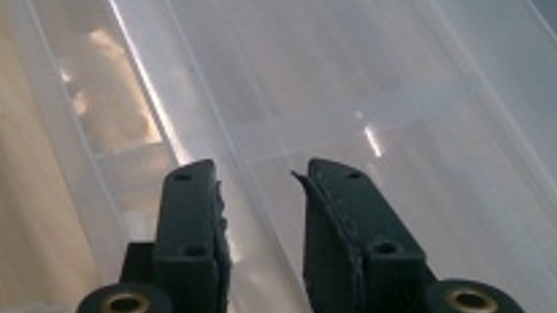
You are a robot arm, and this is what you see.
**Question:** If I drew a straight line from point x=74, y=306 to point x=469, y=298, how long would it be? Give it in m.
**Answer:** 0.208 m

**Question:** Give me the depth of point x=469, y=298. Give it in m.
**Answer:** 0.075 m

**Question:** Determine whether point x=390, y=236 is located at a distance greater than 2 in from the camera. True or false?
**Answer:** true

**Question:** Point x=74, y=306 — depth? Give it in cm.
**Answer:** 24.4 cm

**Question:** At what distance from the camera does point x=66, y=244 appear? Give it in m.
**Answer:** 0.256 m

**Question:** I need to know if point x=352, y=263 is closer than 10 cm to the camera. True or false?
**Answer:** true

